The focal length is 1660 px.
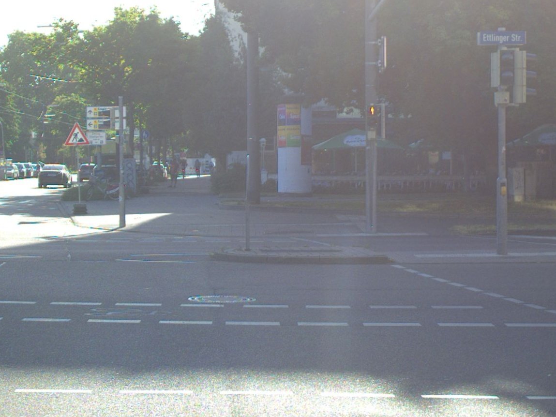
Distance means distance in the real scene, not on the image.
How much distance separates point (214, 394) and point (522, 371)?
289cm

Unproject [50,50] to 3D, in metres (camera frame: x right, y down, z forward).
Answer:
(-10.79, -7.48, 78.40)

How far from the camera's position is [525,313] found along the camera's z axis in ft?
58.1

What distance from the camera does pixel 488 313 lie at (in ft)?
58.5

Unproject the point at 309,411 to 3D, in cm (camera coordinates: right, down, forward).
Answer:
(20, 131, 1079)

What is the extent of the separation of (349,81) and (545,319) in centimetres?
2945

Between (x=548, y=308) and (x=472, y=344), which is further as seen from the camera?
(x=548, y=308)

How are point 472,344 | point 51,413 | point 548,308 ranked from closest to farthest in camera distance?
point 51,413, point 472,344, point 548,308

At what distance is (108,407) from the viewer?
1070cm

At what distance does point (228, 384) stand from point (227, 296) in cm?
749

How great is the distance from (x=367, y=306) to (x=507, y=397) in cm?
680

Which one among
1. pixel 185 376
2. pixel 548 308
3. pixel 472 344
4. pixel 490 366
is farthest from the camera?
pixel 548 308

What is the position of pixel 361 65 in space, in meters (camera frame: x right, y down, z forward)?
(2.27, -3.89, 45.34)

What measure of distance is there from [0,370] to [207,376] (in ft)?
5.20

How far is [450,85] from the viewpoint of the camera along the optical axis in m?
47.0

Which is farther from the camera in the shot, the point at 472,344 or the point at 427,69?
the point at 427,69

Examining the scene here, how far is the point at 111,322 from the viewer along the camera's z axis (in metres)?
16.4

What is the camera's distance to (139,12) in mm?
78965

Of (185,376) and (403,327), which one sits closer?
(185,376)

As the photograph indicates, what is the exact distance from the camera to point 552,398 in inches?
457

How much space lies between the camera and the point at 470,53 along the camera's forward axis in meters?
44.4

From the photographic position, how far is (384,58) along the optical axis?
4068 cm

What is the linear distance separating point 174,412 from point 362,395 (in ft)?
5.10
